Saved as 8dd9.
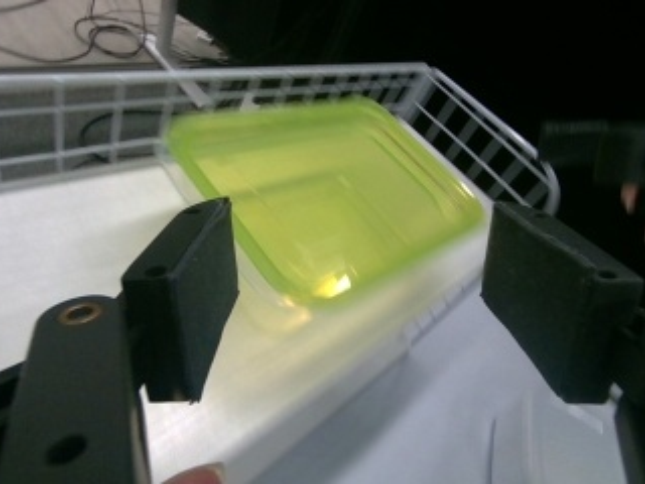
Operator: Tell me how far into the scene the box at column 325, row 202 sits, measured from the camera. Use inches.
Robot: 8.2 inches
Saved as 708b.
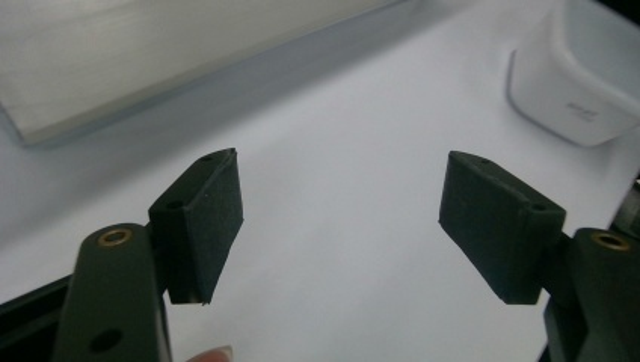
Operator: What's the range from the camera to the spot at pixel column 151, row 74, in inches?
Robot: 8.0 inches
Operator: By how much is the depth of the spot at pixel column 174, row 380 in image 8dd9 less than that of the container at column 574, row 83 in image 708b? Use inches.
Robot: 7.4 inches
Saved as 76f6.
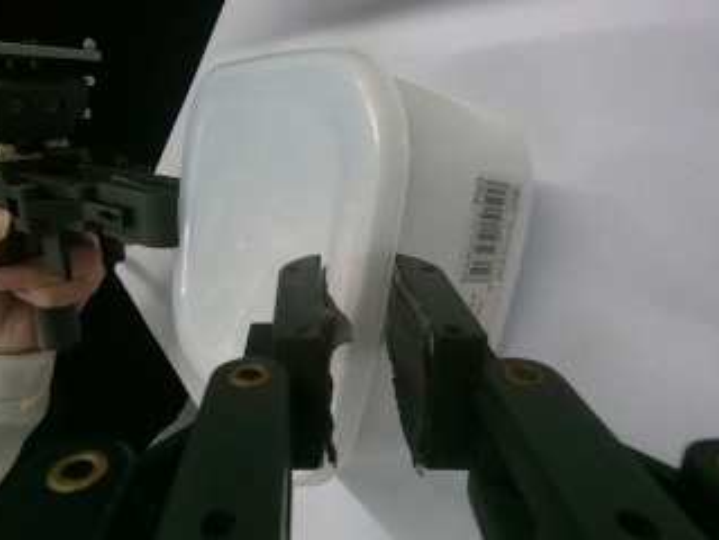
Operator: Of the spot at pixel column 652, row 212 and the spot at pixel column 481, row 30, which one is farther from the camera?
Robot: the spot at pixel column 481, row 30
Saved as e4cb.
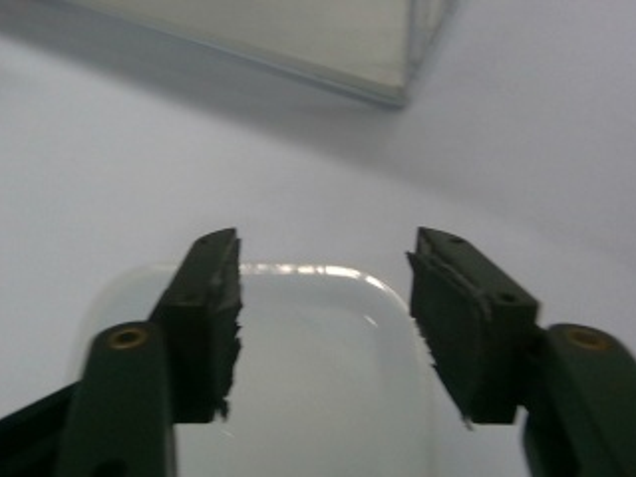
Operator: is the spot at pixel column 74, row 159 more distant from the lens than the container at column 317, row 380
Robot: yep
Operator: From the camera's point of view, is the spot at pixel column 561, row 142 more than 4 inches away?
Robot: yep
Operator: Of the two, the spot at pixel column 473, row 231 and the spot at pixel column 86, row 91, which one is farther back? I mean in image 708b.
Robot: the spot at pixel column 86, row 91
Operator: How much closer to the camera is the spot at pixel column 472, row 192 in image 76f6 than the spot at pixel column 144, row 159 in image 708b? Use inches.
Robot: 2.2 inches
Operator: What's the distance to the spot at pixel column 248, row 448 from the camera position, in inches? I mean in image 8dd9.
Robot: 6.5 inches
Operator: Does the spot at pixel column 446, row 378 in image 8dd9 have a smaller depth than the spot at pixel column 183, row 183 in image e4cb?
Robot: nope
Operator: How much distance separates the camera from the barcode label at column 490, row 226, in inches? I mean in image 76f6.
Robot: 5.8 inches
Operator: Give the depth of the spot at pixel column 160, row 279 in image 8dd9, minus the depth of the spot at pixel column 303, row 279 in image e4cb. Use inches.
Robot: -5.7 inches
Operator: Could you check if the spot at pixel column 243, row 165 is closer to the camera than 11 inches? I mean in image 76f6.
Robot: yep
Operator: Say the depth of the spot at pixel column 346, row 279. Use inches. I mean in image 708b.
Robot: 7.8 inches
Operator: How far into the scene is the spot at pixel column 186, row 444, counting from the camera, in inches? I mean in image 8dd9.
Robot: 6.1 inches
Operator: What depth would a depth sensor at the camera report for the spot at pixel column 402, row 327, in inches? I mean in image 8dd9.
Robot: 9.1 inches
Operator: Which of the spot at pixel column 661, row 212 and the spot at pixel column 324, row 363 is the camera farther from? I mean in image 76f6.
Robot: the spot at pixel column 661, row 212
